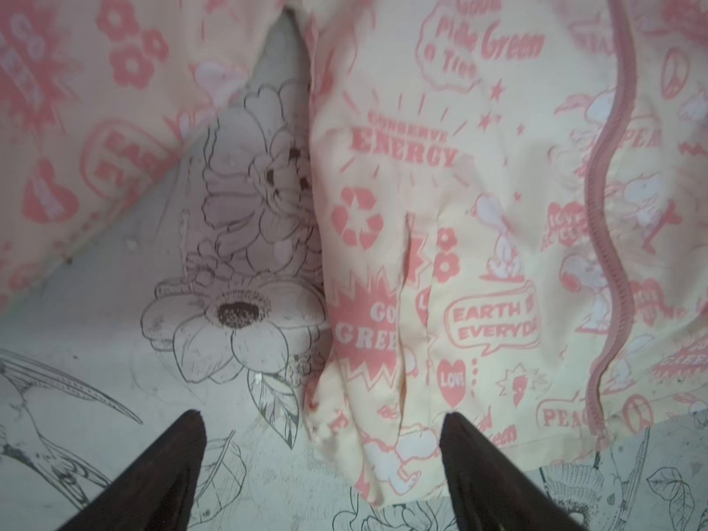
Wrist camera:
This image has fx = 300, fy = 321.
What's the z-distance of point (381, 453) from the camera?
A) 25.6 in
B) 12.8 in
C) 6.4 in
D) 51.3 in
C
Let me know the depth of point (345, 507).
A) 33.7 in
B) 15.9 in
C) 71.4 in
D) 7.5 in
D
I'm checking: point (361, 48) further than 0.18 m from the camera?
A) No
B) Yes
A
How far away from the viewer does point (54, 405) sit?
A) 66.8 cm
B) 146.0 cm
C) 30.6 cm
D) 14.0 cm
D
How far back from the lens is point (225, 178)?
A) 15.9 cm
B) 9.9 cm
A
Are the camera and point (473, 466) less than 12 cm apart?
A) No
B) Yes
B
